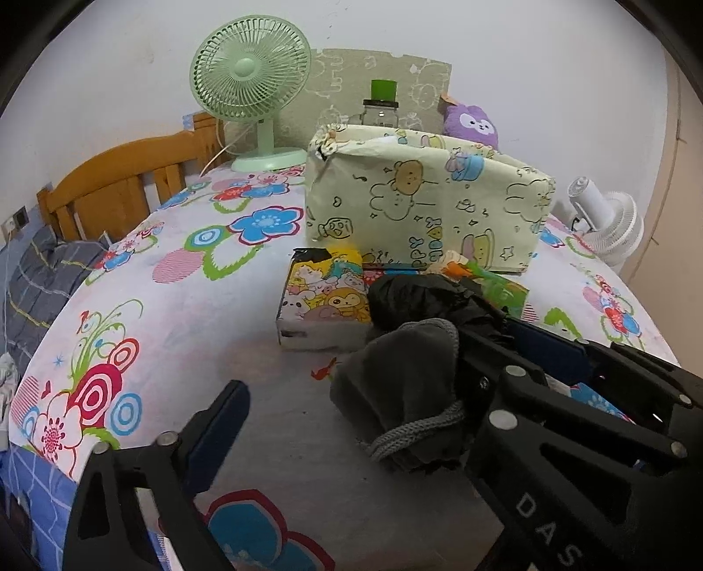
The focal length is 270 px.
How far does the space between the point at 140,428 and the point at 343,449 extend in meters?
0.112

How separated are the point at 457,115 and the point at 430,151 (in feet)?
1.697

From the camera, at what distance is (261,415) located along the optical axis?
12.0 cm

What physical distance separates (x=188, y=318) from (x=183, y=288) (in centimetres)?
3.9

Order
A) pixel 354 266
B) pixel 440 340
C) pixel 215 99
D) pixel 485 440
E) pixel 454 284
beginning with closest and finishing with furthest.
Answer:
pixel 485 440 → pixel 440 340 → pixel 454 284 → pixel 354 266 → pixel 215 99

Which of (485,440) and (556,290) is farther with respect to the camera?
(556,290)

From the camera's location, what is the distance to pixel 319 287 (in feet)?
0.512

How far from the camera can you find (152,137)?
1.540 ft

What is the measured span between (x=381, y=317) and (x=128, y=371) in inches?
6.50

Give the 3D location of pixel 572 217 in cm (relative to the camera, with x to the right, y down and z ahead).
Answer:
(79.1, -32.4, 70.2)

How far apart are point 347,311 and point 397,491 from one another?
9.2 cm

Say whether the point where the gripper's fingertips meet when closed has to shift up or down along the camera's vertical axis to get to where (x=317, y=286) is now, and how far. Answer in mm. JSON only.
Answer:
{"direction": "up", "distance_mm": 47}

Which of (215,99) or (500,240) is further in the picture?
(215,99)

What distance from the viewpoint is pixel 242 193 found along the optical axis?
34.8 centimetres

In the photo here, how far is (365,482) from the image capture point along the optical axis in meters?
0.099

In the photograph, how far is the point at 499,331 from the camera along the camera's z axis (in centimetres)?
11.8

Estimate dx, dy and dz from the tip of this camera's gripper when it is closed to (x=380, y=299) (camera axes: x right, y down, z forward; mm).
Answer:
(14, -39, 16)

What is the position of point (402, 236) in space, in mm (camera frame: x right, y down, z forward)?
(34, -50, 186)

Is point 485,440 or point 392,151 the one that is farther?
point 392,151

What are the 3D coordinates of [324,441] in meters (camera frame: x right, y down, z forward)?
(-0.014, 0.062, 0.113)

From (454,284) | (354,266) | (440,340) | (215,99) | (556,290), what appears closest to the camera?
(440,340)

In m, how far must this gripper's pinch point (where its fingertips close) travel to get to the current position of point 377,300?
0.044

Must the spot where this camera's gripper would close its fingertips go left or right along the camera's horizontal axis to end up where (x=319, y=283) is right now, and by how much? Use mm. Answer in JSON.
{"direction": "left", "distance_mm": 20}

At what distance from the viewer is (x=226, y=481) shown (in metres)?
0.092

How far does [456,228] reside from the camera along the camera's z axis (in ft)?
0.605

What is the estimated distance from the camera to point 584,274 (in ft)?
0.794

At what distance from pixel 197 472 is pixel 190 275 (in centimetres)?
18.8
